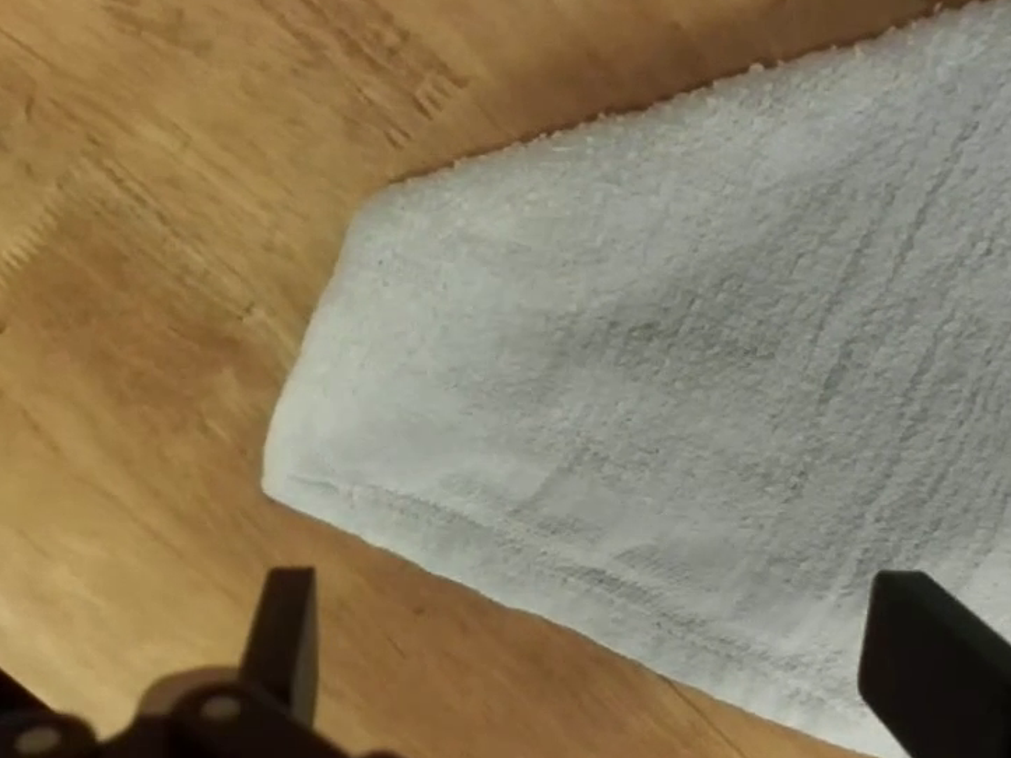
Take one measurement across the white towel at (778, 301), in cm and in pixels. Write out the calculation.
Actual span ≈ 17.0 cm
Endpoints: (778, 67), (778, 719)
Span in pixels = 719 − 67 = 652 px
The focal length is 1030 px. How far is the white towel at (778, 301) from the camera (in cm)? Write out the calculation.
Depth = focal length × actual span / span in pixels = 1030 × 17.0 / 652 = 26.9 cm
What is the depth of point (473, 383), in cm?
26.0
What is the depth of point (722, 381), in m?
0.254
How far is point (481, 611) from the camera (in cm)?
28.5
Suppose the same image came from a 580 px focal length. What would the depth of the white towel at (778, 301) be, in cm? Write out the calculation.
Depth = focal length × actual span / span in pixels = 580 × 17.0 / 652 = 15.1 cm
